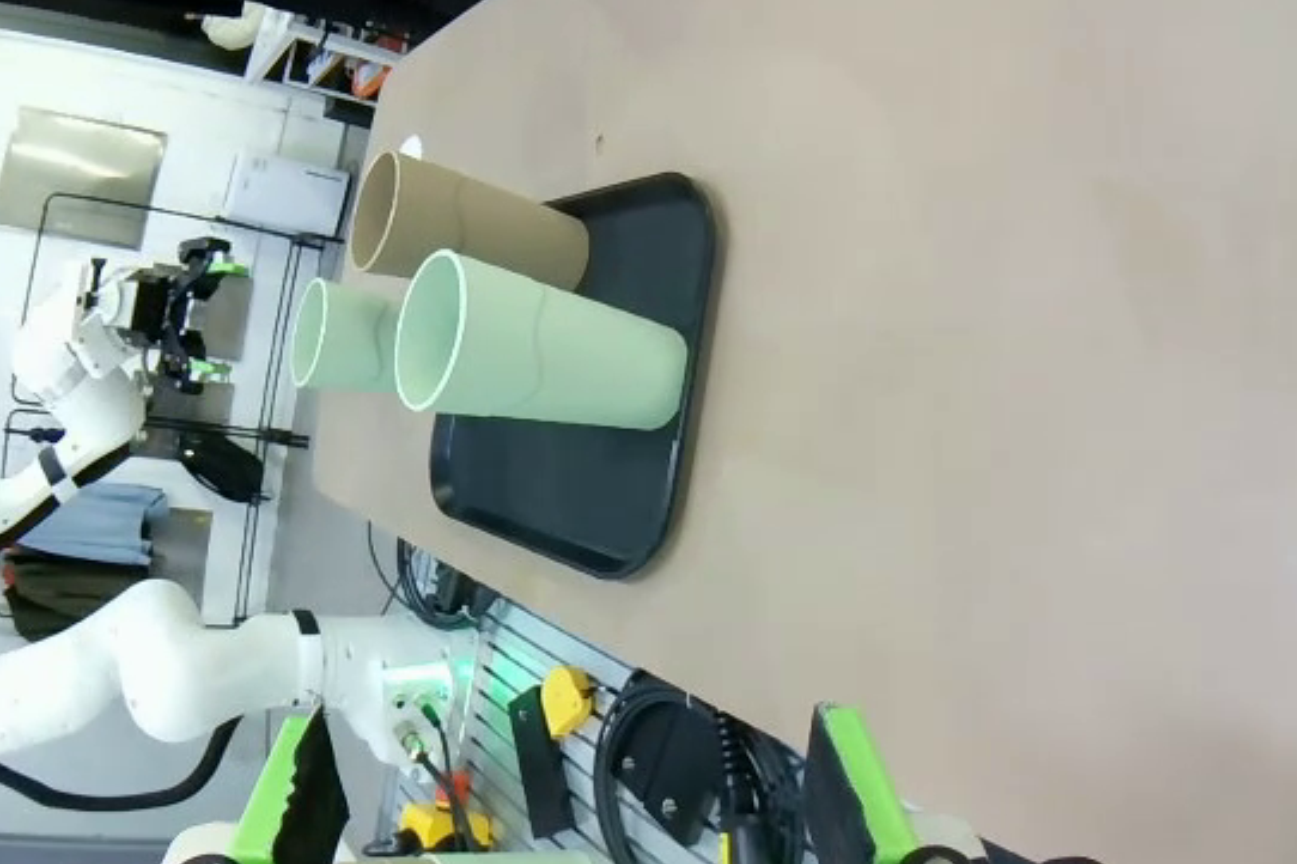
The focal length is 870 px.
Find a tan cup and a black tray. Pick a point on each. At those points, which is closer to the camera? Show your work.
Tan cup: pixel (419, 207), depth ≈ 53.1 cm
Black tray: pixel (585, 494), depth ≈ 59.3 cm
Compare the depths: 53.1 < 59.3
Closer to the camera: tan cup
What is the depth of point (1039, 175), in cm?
32.6
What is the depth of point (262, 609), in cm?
429.4
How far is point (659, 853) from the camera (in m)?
0.702
